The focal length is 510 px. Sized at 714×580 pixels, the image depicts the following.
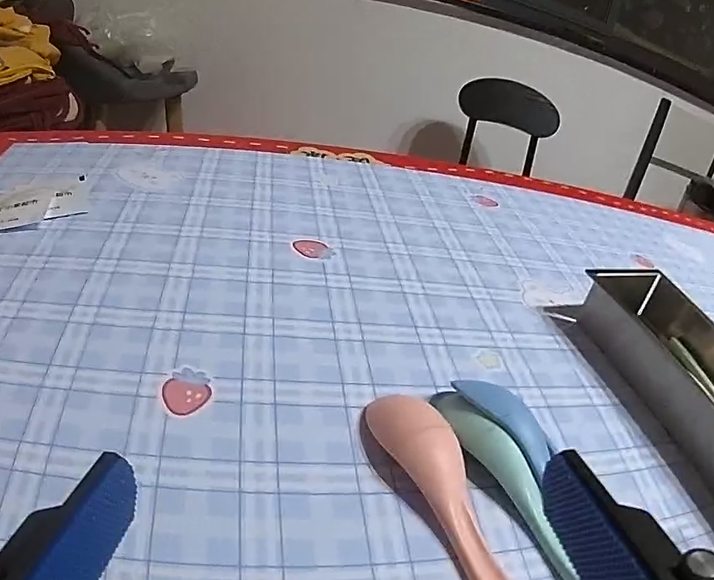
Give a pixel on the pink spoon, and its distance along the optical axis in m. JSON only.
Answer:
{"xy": [444, 498], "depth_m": 0.199}

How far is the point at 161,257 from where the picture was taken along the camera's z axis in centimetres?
31.9

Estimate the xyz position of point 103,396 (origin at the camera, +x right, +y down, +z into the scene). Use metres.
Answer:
(-0.121, 0.050, 0.219)

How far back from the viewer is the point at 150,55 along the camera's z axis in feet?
2.796

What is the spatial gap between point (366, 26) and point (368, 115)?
0.235 meters

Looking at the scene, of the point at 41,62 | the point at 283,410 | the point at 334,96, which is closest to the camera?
the point at 283,410

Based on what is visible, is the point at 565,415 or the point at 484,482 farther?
the point at 565,415

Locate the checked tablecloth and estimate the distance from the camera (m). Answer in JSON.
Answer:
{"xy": [216, 315], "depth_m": 0.284}

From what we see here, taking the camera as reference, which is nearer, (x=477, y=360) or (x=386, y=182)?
(x=477, y=360)

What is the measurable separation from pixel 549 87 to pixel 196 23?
0.935 meters

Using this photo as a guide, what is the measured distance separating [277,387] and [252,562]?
0.312 ft

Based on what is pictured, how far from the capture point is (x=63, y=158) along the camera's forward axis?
42.3 centimetres

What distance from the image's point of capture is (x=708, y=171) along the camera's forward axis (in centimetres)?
149.4

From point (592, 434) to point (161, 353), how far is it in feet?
0.791

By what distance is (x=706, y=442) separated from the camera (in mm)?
241

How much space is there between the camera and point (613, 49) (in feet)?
4.043

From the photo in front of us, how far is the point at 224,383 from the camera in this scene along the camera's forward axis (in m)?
0.243

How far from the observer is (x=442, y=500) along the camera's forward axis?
199mm

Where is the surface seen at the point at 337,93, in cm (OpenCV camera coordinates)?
(-4.7, -48.9, 120.4)
